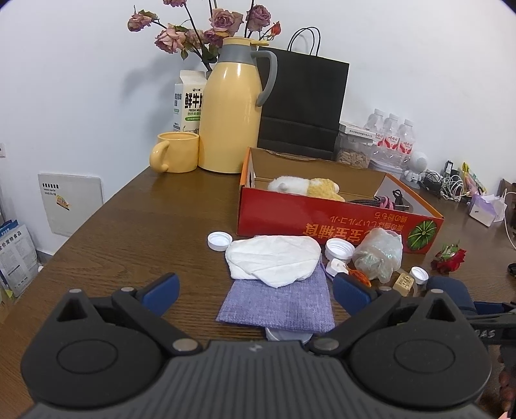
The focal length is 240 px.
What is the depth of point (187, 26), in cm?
55.8
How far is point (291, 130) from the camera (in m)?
0.62
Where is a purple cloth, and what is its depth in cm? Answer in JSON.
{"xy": [281, 300], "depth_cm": 21.1}
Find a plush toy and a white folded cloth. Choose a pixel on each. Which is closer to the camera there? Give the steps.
Plush toy: at (306, 187), depth: about 38.1 cm
White folded cloth: at (274, 261), depth: about 25.3 cm
Compare the depths: 25.3 < 38.1
Answer: white folded cloth
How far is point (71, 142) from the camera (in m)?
0.72
